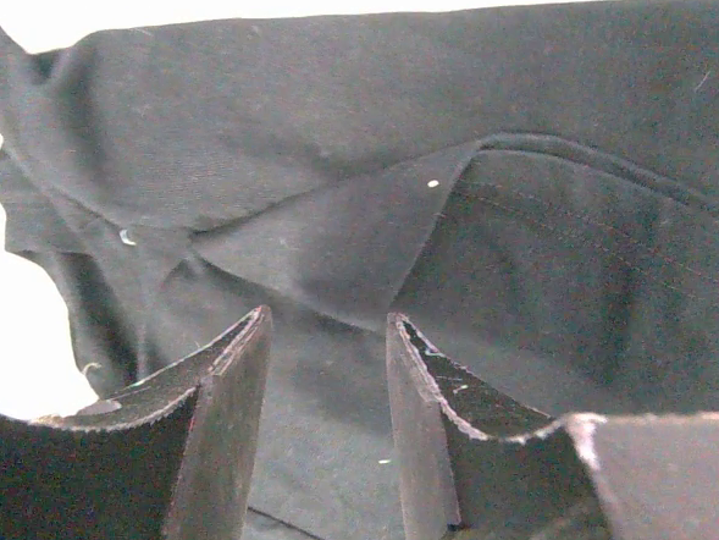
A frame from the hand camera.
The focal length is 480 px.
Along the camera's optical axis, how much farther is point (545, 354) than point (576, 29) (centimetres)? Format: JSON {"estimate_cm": 3.5}
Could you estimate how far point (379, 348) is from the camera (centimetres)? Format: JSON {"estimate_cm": 18.2}
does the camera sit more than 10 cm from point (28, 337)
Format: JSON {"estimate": true}
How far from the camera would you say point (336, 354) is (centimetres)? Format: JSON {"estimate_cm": 18.5}
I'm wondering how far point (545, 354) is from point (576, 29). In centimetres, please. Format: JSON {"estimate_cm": 10.1}
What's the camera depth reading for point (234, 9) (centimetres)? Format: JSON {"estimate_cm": 15.7}
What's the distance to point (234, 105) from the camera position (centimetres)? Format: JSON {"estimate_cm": 16.7}
